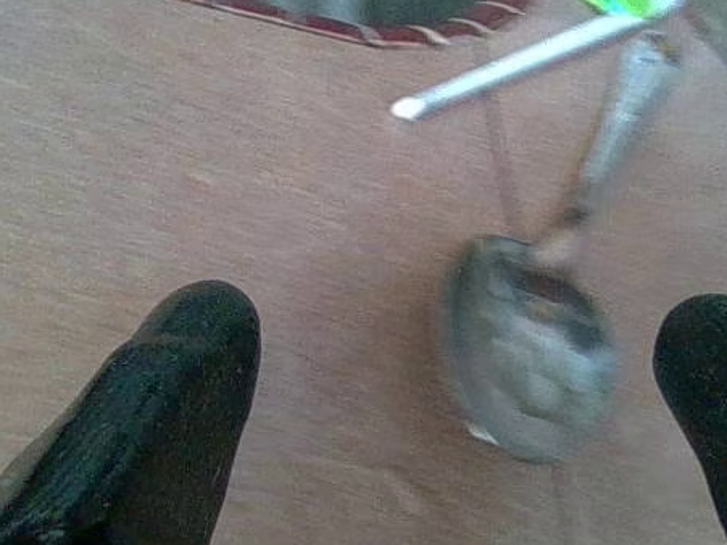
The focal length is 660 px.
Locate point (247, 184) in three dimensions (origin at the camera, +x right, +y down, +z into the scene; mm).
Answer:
(-25, -19, 143)

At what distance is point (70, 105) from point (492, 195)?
9.7 centimetres

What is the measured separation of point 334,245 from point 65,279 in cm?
5.2

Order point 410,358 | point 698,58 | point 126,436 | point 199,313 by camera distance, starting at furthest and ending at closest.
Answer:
1. point 698,58
2. point 410,358
3. point 199,313
4. point 126,436

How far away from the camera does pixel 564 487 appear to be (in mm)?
128

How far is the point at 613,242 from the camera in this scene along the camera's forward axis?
0.552 feet

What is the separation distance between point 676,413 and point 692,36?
0.655 ft

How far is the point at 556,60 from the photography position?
203 mm

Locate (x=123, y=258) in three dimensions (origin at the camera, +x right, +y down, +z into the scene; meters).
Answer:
(-0.045, -0.003, 0.125)

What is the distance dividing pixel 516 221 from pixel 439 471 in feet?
0.224

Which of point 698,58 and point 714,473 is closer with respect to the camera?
point 714,473

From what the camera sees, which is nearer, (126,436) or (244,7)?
(126,436)

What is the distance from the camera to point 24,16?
5.82 inches

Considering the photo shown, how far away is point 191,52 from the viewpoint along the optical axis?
0.158 metres

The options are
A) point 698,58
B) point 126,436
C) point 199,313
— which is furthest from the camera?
point 698,58

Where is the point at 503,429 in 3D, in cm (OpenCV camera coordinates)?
(2.8, 3.1, 12.7)

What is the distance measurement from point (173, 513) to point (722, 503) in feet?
0.220

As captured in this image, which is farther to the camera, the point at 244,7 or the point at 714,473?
the point at 244,7

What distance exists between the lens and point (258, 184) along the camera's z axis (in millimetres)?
143

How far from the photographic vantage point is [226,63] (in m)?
0.159

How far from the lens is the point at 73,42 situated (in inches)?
5.83

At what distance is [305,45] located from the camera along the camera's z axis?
0.560ft
